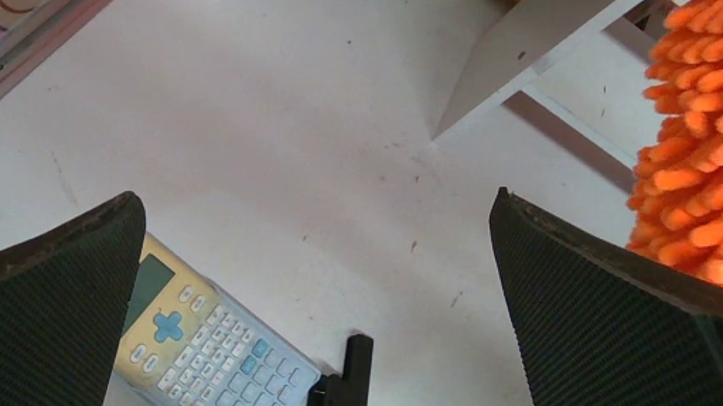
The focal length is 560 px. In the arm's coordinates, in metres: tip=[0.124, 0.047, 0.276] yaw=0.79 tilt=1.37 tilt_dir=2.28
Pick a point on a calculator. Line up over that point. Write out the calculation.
Calculator: at (198, 355)
Where the gripper would land: (177, 332)
Error right in the picture ≈ 0.015 m
Error up in the picture ≈ -0.014 m
Picture right, in the arm's axes = (cos(yaw), sin(yaw)) = (cos(0.79), sin(0.79)) = (0.704, 0.710)
Picture up, in the arm's axes = (-sin(yaw), cos(yaw)) = (-0.710, 0.704)
Move = error right · picture right + error up · picture up = 0.015 · (0.704, 0.710) + (-0.014) · (-0.710, 0.704) = (0.020, 0.001) m
New position = tip + move = (0.124, 0.047) + (0.020, 0.001) = (0.144, 0.048) m
Length of the move = √(0.020² + 0.001²) = 0.02002 m
Lined up before moving (within 0.02 m)? 0.02002 ≥ 0.02, so no
